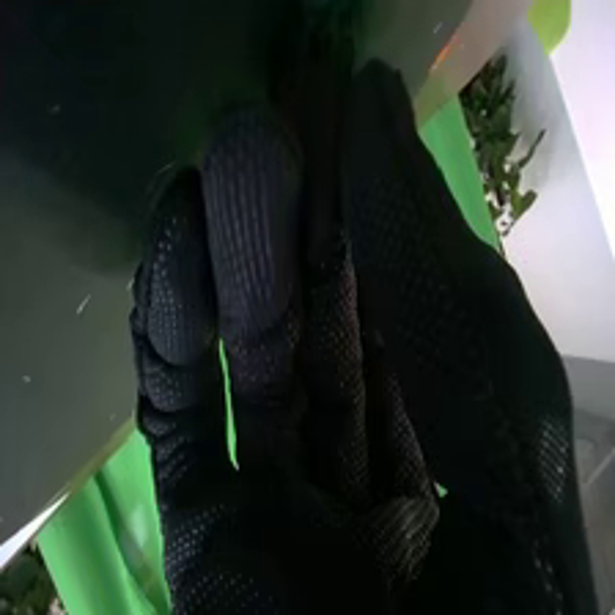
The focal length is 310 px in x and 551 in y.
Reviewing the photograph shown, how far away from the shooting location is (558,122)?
7.822 ft

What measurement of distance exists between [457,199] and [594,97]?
6.232 feet

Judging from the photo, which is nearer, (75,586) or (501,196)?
(75,586)

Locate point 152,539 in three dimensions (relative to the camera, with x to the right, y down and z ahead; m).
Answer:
(-0.660, 0.550, 1.285)

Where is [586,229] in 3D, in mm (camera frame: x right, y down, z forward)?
(2205, -342, 2459)

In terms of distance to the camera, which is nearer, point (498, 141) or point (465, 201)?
point (465, 201)

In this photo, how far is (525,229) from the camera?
2.769 meters

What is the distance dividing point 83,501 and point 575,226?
11.231 ft

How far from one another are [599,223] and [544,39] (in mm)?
915

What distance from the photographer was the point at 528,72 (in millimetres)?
2439

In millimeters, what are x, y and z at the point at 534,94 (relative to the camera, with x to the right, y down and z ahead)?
(1781, -944, 2448)

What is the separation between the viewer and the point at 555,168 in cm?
247.9

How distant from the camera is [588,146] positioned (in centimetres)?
231.8

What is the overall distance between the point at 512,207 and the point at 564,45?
721 mm

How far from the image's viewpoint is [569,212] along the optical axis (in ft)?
8.197

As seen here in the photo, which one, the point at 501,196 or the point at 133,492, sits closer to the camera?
the point at 133,492

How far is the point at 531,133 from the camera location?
2.525m

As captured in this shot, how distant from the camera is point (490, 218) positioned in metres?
1.294

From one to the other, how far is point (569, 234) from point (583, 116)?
53.6 cm

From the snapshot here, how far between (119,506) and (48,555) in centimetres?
27.3

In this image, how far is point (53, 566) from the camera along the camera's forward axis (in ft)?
4.028
